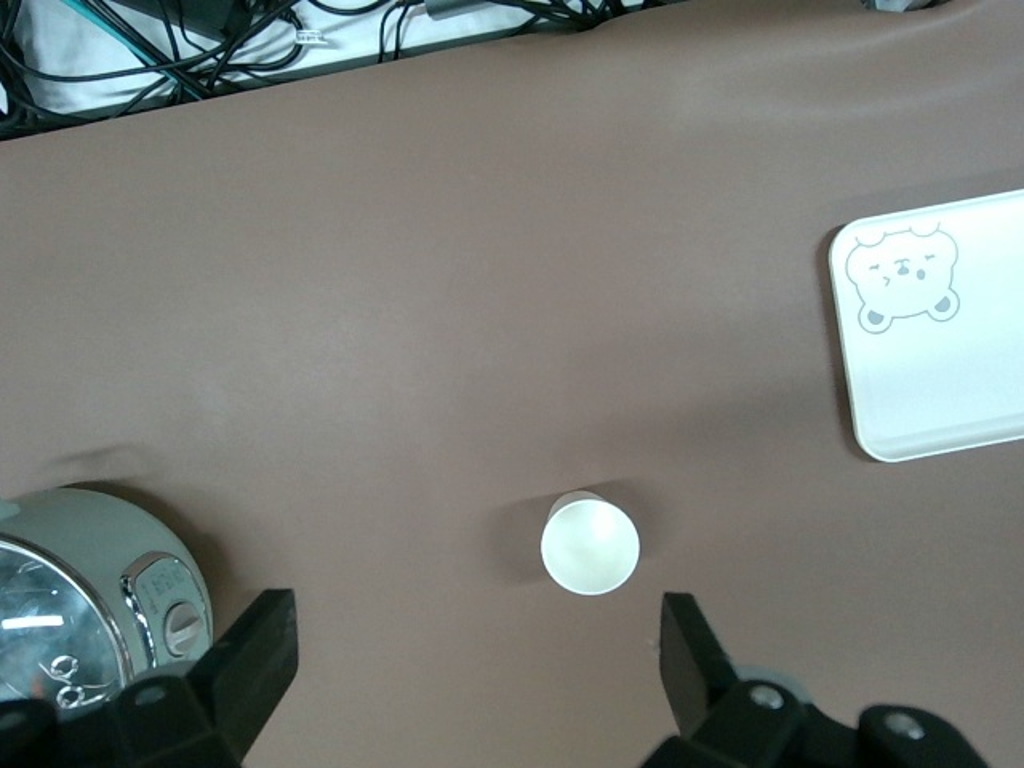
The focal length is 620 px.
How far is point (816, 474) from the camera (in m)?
0.57
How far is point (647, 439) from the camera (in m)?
0.57
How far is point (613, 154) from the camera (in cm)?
55.4
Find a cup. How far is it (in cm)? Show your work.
Position in the image: (592, 540)
Opposite edges: (567, 589), (611, 502)
Apparent span = sqrt((611 - 567)^2 + (589 - 502)^2) = 97 px
Real span: about 7.6 cm
Depth = focal length * real span / apparent span = 620 * 7.6 / 97 = 48.6 cm
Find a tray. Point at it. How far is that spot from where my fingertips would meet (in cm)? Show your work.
Where the fingertips would meet: pixel (478, 625), depth: about 16.4 cm
Tray: pixel (925, 279), depth: about 55.7 cm
Forward = object depth - fingertip depth = 55.7 - 16.4 = 39.3 cm
Right of the fingertips: about 38.0 cm
Down from the fingertips: about -16.3 cm
Total distance = sqrt(forward^2 + right^2 + down^2) = sqrt(39.3^2 + 38.0^2 + (-16.3)^2) = 57.0 cm
